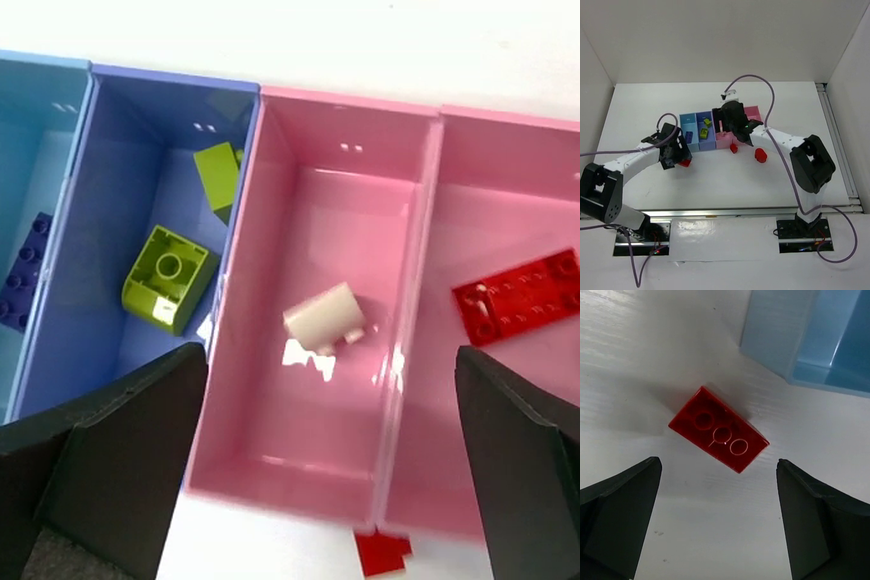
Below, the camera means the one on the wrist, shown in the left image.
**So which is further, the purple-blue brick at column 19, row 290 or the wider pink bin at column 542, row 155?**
the purple-blue brick

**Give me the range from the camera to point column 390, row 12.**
282 millimeters

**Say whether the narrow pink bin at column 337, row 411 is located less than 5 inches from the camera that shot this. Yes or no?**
no

